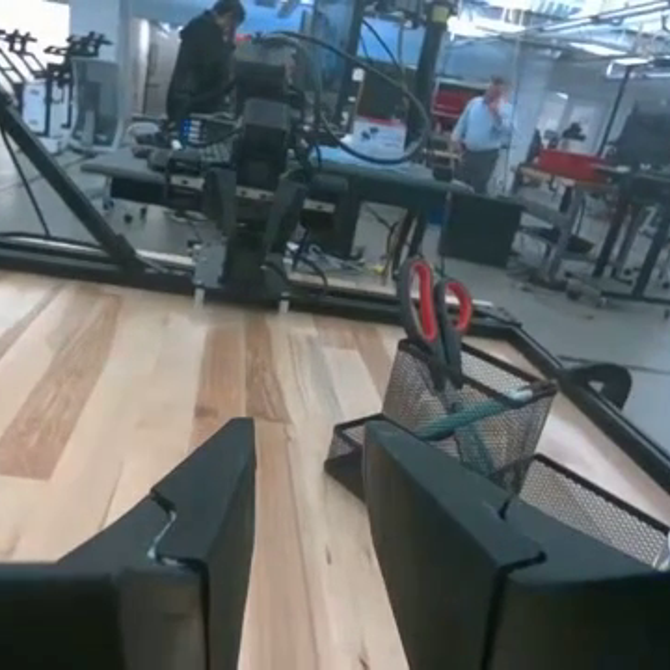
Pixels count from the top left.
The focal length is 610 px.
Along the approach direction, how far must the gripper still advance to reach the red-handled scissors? 31 cm.
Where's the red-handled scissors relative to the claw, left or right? Right.
